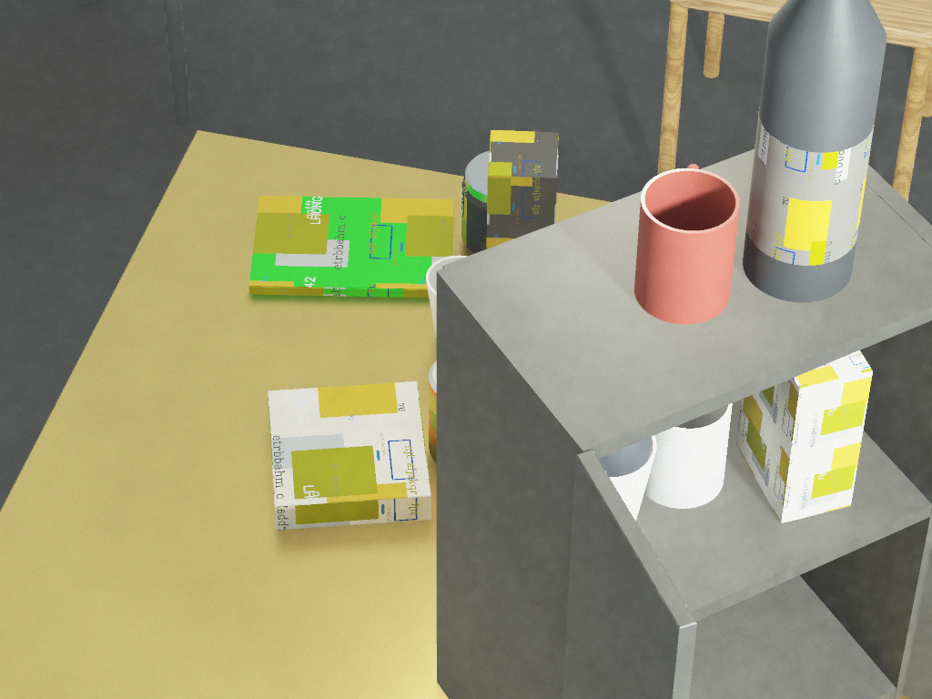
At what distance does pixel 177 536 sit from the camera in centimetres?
259.8

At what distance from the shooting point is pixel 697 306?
2.05 meters

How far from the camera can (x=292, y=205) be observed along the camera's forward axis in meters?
2.94

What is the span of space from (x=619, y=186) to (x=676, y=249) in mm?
2400

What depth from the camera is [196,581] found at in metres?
2.56

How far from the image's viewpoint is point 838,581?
8.129 ft

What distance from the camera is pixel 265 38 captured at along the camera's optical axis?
4.68 meters

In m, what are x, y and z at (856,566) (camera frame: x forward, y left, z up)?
(2.435, -0.363, -0.201)

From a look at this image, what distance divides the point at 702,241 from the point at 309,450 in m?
0.74

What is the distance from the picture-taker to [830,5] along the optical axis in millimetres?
1903

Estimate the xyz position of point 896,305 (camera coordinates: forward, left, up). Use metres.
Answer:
(2.078, -0.341, 0.035)

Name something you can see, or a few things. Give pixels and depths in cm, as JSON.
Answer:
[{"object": "box", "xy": [349, 455], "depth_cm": 262.9}, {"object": "book", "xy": [349, 245], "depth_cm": 288.9}]

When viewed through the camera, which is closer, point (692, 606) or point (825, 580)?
point (692, 606)

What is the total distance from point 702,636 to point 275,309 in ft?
2.08

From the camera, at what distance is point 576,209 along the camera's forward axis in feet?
9.69

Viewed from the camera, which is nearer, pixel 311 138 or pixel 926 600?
pixel 926 600

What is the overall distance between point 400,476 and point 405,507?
3.2cm

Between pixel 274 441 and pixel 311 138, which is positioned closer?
pixel 274 441
